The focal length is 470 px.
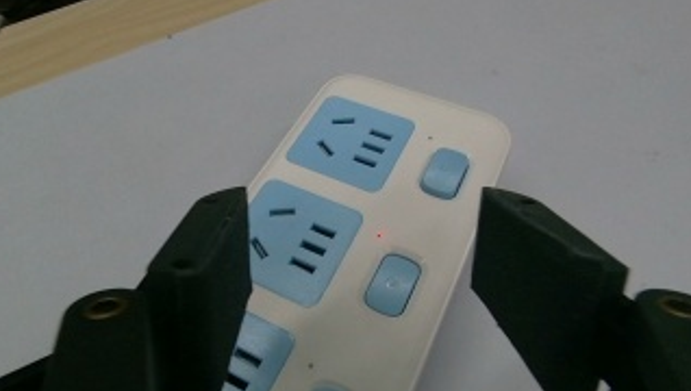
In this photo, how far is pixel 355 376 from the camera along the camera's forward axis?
0.115 meters

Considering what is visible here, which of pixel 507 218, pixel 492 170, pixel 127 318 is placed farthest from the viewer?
pixel 492 170

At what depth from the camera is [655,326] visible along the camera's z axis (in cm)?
6.6

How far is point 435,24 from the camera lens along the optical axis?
9.45 inches

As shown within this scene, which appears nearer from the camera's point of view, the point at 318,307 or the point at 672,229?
the point at 318,307

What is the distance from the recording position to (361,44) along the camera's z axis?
0.234 meters

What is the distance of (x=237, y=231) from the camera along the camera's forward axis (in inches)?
3.63

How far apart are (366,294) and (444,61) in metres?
0.137

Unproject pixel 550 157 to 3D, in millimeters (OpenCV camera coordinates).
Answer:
(81, -15, 189)

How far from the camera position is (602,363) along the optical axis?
76 mm

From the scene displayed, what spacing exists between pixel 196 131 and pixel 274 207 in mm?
80

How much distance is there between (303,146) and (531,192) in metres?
0.088

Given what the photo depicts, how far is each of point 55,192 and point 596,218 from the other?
21.0 centimetres

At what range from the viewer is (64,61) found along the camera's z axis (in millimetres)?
270

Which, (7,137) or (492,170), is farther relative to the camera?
(7,137)

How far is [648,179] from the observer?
0.182 meters

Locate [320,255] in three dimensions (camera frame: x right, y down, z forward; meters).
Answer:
(-0.007, 0.017, 0.135)

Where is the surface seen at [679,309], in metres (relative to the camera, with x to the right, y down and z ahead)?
(0.050, 0.017, 0.071)

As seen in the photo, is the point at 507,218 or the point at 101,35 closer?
the point at 507,218

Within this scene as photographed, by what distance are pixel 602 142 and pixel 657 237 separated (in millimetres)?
45

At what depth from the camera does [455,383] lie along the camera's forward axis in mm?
140

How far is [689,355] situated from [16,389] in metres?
0.093

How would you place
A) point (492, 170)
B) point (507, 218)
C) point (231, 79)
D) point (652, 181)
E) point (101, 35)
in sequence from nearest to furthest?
point (507, 218), point (492, 170), point (652, 181), point (231, 79), point (101, 35)
